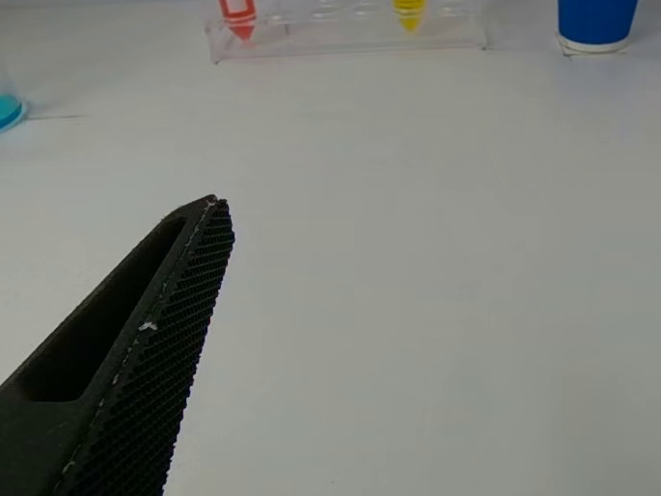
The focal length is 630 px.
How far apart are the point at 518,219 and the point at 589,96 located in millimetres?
160

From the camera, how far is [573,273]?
0.302 m

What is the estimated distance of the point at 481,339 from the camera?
0.917 ft

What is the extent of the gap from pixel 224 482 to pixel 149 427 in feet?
0.549

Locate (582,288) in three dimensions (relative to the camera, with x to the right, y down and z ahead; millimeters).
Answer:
(123, 20, 293)

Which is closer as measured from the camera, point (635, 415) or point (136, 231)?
point (635, 415)

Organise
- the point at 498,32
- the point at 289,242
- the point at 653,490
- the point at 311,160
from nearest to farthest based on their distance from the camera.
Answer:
1. the point at 653,490
2. the point at 289,242
3. the point at 311,160
4. the point at 498,32

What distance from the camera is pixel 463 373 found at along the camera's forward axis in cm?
26.6

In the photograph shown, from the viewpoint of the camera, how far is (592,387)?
9.85 inches

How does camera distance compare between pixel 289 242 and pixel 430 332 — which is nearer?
pixel 430 332

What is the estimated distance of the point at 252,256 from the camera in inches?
13.66

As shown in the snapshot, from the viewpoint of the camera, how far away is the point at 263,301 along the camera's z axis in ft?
1.042

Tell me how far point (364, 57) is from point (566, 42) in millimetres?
170

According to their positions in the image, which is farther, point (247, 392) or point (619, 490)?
point (247, 392)

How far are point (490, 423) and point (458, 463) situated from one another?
0.87 inches

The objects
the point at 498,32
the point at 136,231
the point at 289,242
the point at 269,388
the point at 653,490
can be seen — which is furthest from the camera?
the point at 498,32

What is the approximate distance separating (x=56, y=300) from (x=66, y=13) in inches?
18.62

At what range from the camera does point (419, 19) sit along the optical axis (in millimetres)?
521

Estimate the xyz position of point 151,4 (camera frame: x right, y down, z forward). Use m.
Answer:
(-0.187, -0.260, 0.697)

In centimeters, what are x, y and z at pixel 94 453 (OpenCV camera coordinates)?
(-2.7, 2.4, 7.7)

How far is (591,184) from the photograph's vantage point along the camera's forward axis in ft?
1.165

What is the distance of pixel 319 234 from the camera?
35.3cm

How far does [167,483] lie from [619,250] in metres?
0.236
